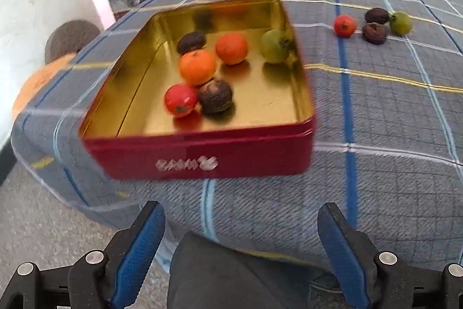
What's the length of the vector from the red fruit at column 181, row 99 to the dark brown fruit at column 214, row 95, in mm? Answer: approx. 29mm
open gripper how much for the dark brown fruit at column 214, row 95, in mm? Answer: approx. 31mm
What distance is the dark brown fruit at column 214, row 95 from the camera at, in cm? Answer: approx. 22.6cm
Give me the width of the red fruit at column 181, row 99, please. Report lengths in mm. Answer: approx. 30mm
